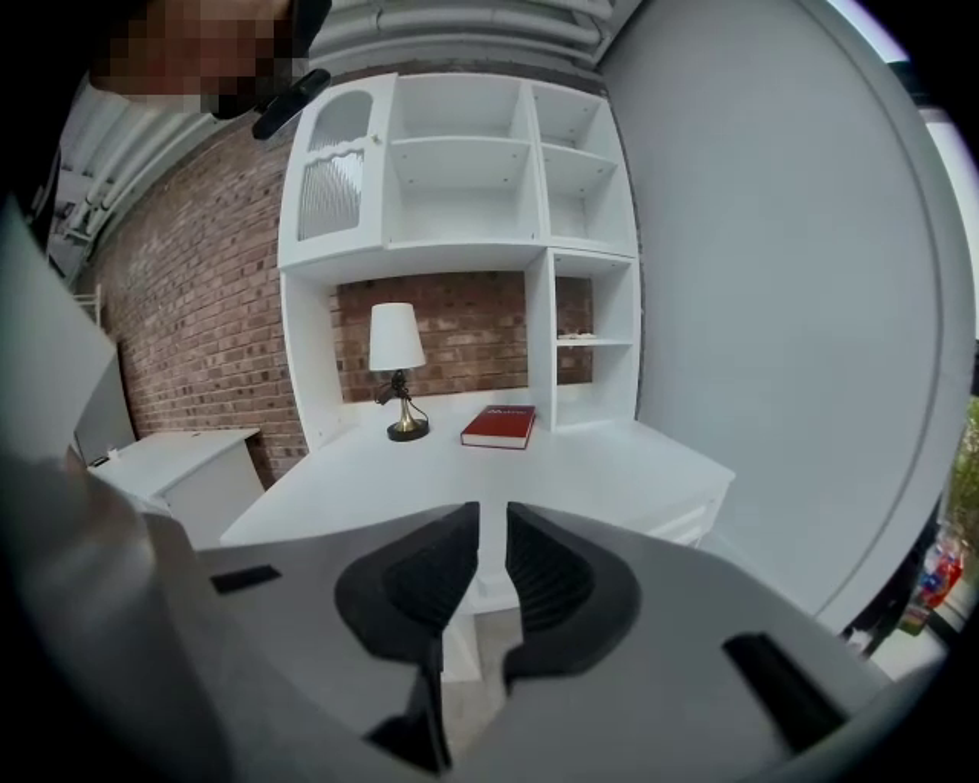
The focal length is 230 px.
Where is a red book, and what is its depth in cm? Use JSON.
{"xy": [499, 425], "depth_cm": 64.3}
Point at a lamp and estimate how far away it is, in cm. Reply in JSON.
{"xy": [396, 367], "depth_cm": 57.4}
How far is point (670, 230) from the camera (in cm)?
69.3
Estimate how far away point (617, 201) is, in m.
0.559
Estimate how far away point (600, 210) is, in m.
0.646
